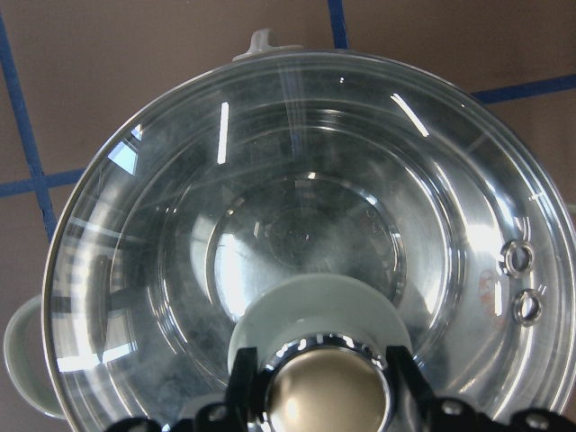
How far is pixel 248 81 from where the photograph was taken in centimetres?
18.4

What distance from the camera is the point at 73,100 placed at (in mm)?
305

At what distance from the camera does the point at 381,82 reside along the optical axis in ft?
0.590

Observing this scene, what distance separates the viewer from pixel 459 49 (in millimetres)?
299

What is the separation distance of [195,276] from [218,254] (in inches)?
0.80

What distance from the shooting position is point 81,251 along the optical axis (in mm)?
190

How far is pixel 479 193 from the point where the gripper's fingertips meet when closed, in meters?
0.109

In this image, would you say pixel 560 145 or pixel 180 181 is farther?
pixel 560 145

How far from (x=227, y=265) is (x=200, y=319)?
0.128ft

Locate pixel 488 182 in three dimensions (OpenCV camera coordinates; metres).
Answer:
(0.087, -0.014, 0.186)

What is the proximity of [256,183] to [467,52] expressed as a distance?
0.594 feet

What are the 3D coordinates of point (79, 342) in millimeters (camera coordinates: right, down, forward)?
(-101, 61, 196)

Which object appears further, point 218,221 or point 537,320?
point 218,221

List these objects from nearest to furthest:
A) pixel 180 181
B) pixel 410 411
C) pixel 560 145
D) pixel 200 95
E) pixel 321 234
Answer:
1. pixel 410 411
2. pixel 200 95
3. pixel 180 181
4. pixel 321 234
5. pixel 560 145

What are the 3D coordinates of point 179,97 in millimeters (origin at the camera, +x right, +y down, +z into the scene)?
(-50, -50, 181)

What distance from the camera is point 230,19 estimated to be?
0.969 ft

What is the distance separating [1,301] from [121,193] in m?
0.221

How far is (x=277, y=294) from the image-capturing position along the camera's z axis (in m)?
0.155

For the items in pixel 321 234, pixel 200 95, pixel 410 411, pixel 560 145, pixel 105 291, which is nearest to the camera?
pixel 410 411

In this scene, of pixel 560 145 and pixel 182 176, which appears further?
pixel 560 145

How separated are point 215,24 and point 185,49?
2.8cm

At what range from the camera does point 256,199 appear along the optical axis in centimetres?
27.1

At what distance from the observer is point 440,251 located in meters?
0.242

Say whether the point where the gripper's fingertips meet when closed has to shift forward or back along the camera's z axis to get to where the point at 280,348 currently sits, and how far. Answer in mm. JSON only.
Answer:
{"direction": "back", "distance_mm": 22}

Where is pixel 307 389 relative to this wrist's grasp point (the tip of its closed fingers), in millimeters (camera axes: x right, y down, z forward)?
(-6, -4, -28)

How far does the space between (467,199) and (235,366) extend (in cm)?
13.7

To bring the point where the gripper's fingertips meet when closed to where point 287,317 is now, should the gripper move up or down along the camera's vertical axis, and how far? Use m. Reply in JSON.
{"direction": "up", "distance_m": 0.023}
